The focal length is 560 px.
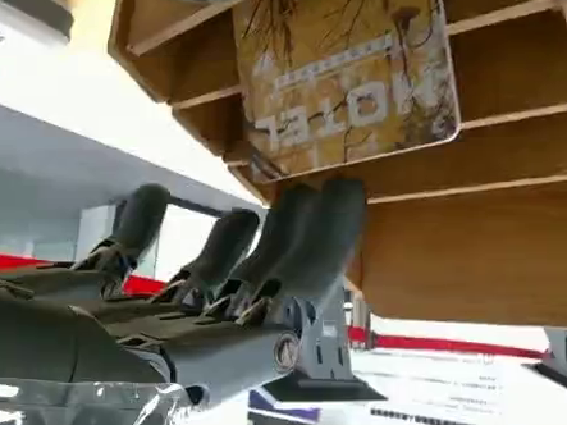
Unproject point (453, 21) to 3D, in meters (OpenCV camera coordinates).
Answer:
(0.034, -0.038, 0.110)

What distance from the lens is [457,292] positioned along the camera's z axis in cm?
20.0

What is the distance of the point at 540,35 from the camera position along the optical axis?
12.3cm

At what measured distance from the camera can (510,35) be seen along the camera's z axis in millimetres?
127

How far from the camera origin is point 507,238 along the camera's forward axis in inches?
7.73

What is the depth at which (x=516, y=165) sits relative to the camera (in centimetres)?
14.3

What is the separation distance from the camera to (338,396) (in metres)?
1.500

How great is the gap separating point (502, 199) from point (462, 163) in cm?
6.0

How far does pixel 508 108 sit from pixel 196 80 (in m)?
0.081

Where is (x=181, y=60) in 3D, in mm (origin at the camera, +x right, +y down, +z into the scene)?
(-30, -45, 159)

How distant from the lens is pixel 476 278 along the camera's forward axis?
198mm

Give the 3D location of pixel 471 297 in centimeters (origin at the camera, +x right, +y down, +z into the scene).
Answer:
(6.4, 2.9, 19.7)

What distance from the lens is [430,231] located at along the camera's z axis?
0.698 feet

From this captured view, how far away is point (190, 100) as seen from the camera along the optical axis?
0.500 ft
